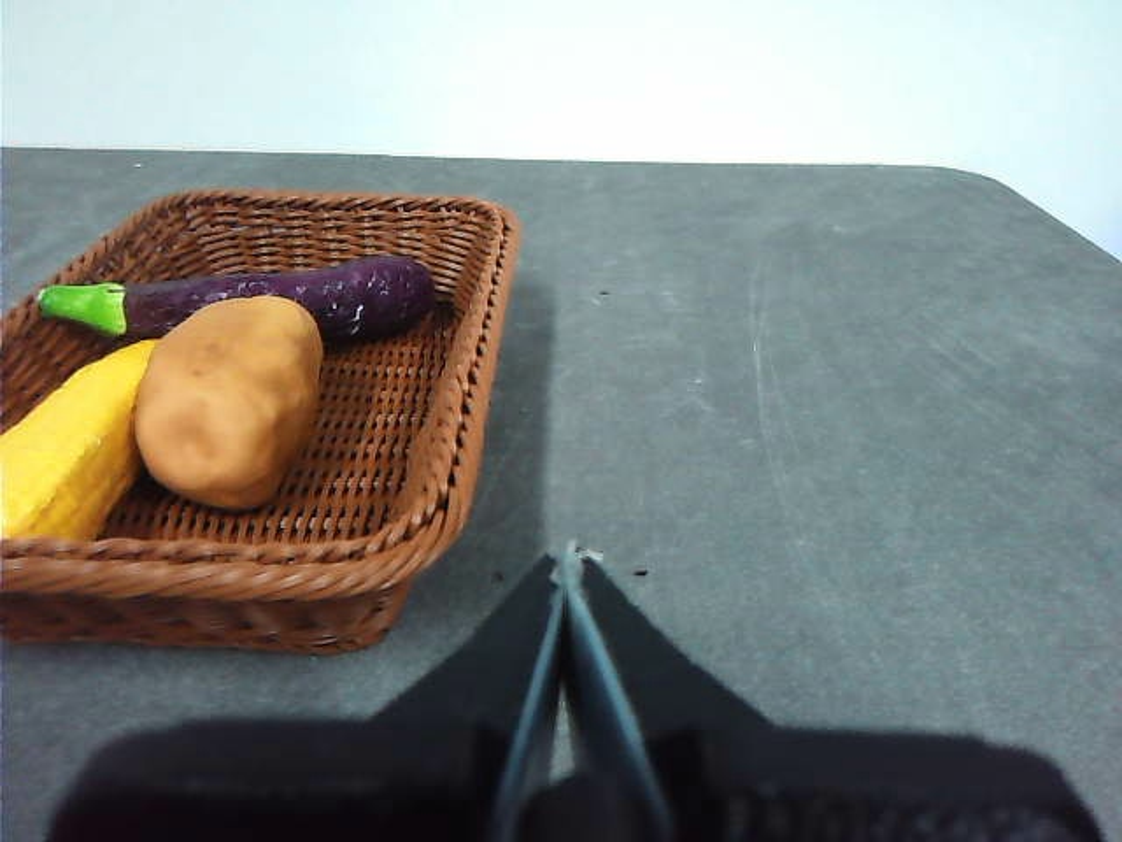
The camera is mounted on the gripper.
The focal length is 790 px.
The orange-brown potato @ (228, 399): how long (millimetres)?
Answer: 82 millimeters.
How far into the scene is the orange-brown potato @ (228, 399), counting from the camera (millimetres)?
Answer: 268 millimeters.
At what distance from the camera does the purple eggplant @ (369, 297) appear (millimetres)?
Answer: 374 millimeters.
